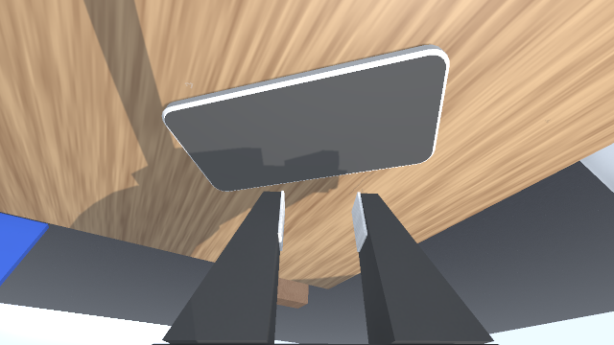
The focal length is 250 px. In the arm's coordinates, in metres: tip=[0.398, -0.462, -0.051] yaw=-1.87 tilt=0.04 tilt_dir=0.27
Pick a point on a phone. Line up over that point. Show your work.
Phone: pixel (317, 121)
Spot straight below the gripper: (318, 148)
Offset right in the image ~ -0.003 m
Offset up in the image ~ 0.019 m
Image right, in the arm's axes = (cos(yaw), sin(yaw)) = (cos(-1.87), sin(-1.87)) = (-0.295, -0.956)
Image up, in the arm's axes = (-sin(yaw), cos(yaw)) = (0.956, -0.295)
Move = offset right * image right + offset up * image up = -0.003 * (-0.295, -0.956) + 0.019 * (0.956, -0.295) = (0.019, -0.003) m
Target = tip + move = (0.398, -0.462) + (0.019, -0.003) = (0.417, -0.465) m
Length of the move = sqrt(0.019**2 + (-0.003)**2) = 0.019 m
Lined up to begin with (within 0.02 m)? 0.019 < 0.02, so yes
